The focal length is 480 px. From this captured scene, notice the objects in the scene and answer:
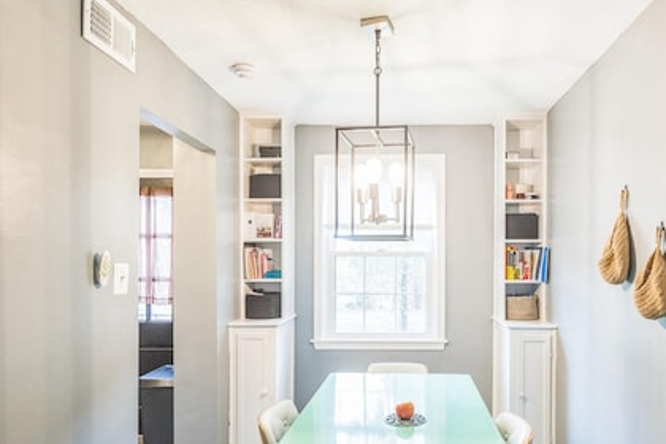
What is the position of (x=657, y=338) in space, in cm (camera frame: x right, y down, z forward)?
(135, 48, 182)

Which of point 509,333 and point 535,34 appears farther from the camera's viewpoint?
point 509,333

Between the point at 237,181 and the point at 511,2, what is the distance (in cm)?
235

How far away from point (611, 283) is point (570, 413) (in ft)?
3.87

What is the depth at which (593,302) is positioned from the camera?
2555mm

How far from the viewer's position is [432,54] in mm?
2621

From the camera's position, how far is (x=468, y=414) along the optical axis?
200cm

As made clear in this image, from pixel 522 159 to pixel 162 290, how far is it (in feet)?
11.0

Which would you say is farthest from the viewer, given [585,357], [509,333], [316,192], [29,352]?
[316,192]

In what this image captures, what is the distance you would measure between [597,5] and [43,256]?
2.38 meters

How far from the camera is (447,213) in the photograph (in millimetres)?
3942

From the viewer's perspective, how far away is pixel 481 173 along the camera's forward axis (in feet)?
12.9

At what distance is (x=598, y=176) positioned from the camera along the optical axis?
2.56 metres

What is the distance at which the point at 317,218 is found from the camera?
161 inches

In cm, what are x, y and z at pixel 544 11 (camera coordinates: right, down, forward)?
(95, -93, 213)

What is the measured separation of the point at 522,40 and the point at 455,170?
1635mm

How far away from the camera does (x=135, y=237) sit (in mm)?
2385

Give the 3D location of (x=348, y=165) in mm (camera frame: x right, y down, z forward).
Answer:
(142, -445, 3978)

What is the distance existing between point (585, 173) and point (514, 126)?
116cm

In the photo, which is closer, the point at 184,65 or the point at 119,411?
the point at 119,411

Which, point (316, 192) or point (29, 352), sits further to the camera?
point (316, 192)

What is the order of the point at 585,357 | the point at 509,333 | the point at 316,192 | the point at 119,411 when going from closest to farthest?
the point at 119,411 < the point at 585,357 < the point at 509,333 < the point at 316,192

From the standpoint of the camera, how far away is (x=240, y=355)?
3493 mm
